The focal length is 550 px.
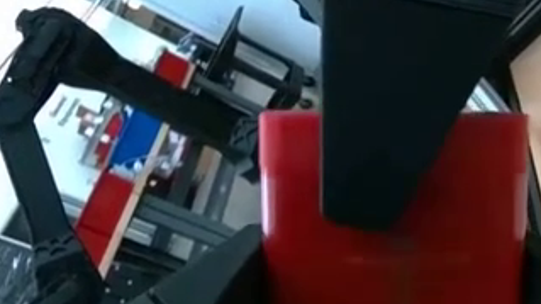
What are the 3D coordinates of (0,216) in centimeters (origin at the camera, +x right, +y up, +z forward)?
(-214.6, -51.9, 470.8)

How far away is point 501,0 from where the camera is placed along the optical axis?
0.075 m

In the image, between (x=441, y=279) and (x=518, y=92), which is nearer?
(x=441, y=279)

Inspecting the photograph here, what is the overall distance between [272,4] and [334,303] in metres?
4.115

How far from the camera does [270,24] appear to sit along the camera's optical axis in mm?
4130

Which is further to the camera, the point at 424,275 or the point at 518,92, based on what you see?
the point at 518,92

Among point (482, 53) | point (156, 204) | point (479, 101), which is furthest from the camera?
point (156, 204)

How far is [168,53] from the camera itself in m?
3.887

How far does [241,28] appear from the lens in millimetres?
4146

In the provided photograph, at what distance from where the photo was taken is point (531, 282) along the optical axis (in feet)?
0.285

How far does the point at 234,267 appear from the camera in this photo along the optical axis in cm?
8.5

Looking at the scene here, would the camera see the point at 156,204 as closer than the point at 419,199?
No

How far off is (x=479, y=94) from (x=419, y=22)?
1.348 ft

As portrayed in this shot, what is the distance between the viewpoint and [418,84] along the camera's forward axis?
0.257ft

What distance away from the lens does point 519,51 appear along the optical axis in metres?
0.496

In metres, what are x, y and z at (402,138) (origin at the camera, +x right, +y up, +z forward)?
(0.020, 0.002, 0.081)

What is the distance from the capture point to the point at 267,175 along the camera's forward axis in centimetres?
9.2

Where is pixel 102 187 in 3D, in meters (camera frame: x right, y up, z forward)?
(-0.940, -0.203, 3.272)

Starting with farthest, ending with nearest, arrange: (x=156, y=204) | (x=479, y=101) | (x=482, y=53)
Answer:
(x=156, y=204) → (x=479, y=101) → (x=482, y=53)

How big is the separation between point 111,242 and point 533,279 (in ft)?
10.117

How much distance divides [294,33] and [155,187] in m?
1.550

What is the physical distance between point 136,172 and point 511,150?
11.079ft

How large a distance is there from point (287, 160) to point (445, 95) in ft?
0.089
